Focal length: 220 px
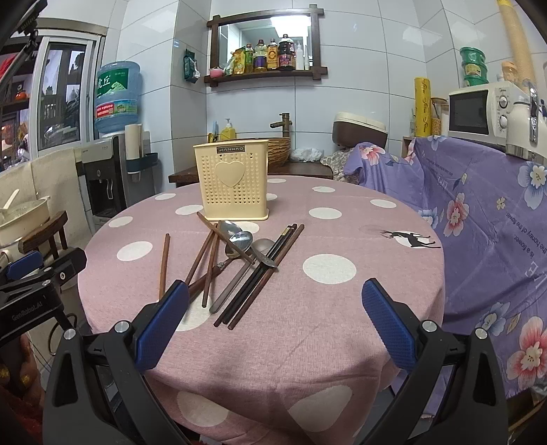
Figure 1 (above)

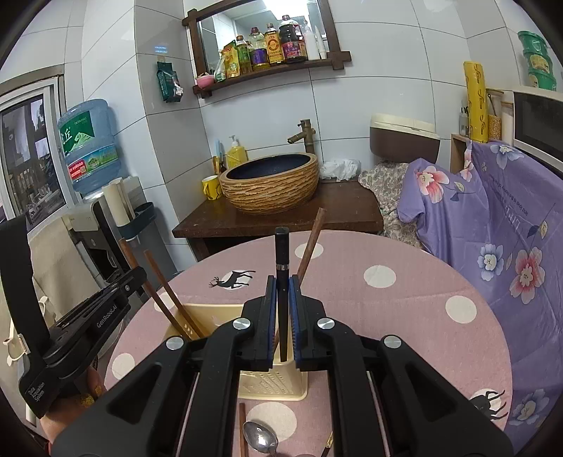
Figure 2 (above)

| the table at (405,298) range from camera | 13.6 inches. |
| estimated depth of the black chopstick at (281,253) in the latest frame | 4.9 inches. |
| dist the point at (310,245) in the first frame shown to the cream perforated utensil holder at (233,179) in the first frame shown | 7.4 inches. |
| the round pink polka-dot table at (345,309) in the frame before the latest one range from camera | 8.1 inches. |
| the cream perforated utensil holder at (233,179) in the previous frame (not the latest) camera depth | 15.7 inches. |
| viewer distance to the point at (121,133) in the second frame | 27.3 inches. |
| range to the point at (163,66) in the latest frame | 25.4 inches. |
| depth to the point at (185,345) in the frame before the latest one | 6.4 inches. |
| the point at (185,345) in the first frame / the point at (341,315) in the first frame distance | 6.1 inches. |
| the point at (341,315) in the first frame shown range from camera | 7.8 inches. |
